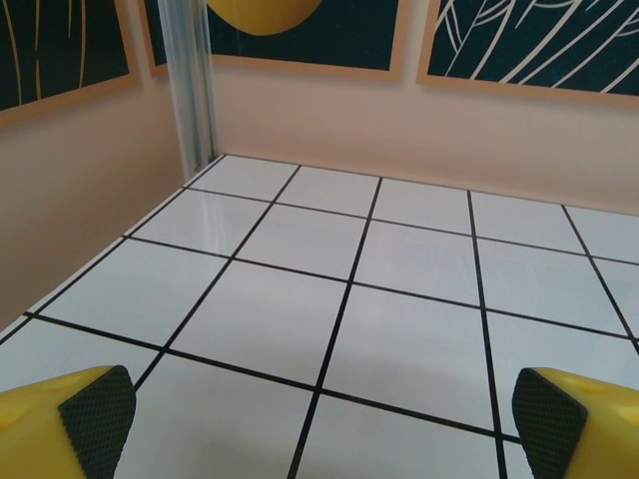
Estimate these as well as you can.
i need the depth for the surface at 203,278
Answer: approximately 30.5 cm
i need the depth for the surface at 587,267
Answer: approximately 33.7 cm
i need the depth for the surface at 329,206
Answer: approximately 40.7 cm
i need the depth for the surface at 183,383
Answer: approximately 22.7 cm
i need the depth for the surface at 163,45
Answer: approximately 43.2 cm
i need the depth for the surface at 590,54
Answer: approximately 38.1 cm
